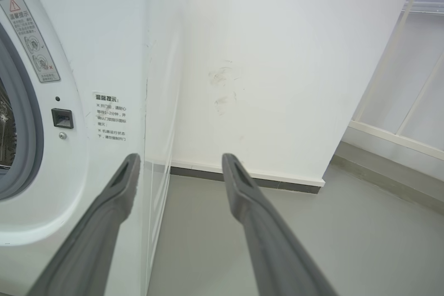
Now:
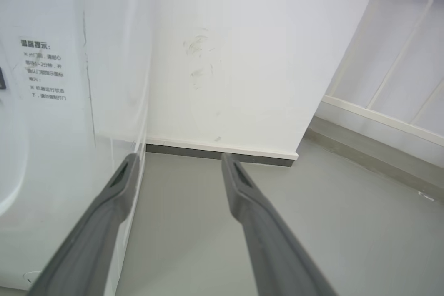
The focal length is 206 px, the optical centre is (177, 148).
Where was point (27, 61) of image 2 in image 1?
[98, 111]
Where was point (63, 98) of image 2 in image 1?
[123, 139]
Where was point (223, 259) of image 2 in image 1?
[248, 288]
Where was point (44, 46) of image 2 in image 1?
[114, 99]
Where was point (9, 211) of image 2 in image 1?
[59, 231]
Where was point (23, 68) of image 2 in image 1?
[94, 116]
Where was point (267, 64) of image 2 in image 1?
[290, 92]
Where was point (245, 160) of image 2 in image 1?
[269, 185]
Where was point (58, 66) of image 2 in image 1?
[123, 114]
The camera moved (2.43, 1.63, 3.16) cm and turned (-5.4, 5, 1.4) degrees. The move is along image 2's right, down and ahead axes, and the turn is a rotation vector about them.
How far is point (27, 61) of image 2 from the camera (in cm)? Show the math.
Match in image 1: (98, 111)
Lens distortion: too large to triangulate
Estimated depth ≈ 16.6 cm
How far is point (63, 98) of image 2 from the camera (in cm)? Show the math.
Match in image 1: (123, 139)
Lens distortion: small
Without the rotation = (123, 139) rotated by (5.4, -5, -1.4) degrees = (102, 120)
Shift in x = 102 - 63 = 39 px
Pixels from centre = 102 - 177 = -75 px
Depth = (focal length * move right - pixels from centre * move ahead) / shift = (206 * 2.43 - (-75) * 3.16) / 39 = (500.58 - (-237)) / 39 = 737.58 / 39 = 18.9 cm
